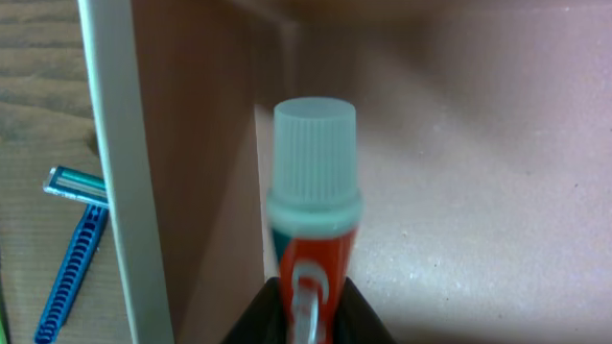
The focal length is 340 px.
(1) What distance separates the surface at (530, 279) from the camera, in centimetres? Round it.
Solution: The depth is 15 cm.
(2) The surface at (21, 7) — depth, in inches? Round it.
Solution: Roughly 6 in.
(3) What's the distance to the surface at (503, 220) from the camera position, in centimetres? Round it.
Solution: I'd say 14 cm.
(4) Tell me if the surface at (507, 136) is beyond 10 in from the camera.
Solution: no
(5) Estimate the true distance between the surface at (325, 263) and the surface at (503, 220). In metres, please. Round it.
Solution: Just about 0.11 m.
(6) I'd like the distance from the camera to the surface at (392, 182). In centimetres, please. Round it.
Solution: About 14 cm from the camera.
